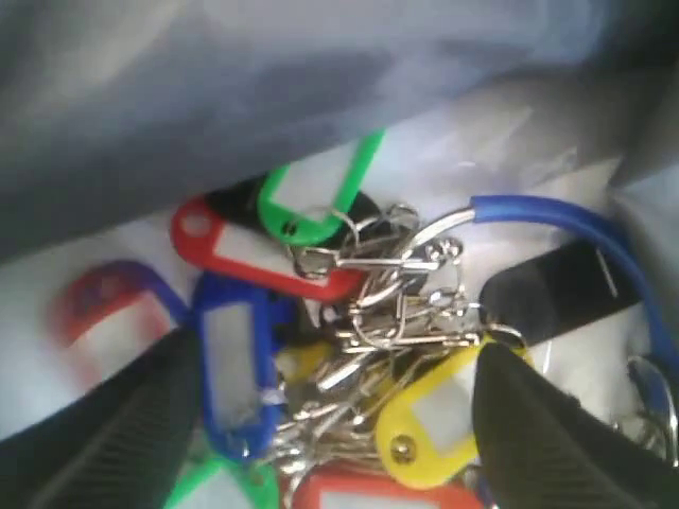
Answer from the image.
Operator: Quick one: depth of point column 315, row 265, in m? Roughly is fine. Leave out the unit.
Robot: 0.15
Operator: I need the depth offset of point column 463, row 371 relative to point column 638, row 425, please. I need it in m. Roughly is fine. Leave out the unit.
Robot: -0.03
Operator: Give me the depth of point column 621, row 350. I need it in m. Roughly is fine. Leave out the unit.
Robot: 0.17
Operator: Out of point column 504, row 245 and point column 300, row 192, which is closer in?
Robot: point column 300, row 192
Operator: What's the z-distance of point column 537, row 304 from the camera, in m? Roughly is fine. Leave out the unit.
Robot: 0.17
